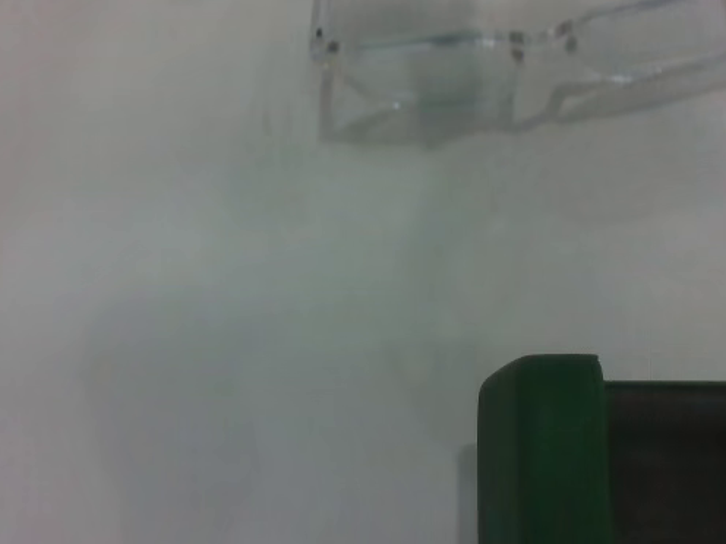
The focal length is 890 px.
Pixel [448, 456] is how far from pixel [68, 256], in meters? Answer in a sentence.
The straight-line distance between pixel [68, 256] and pixel [448, 456] is 0.179 meters.
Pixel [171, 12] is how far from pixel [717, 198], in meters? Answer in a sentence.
The straight-line distance between pixel [717, 198] and pixel [171, 12] is 0.227 meters.
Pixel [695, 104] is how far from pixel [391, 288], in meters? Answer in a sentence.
The straight-line distance between pixel [391, 288] and pixel [695, 104] is 0.115 meters.
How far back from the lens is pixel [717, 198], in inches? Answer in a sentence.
Pixel [717, 198] is at a depth of 11.3 inches.
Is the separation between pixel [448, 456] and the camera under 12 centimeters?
no
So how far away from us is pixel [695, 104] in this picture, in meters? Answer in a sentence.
From the lens, pixel [695, 104] is about 0.296 meters away.
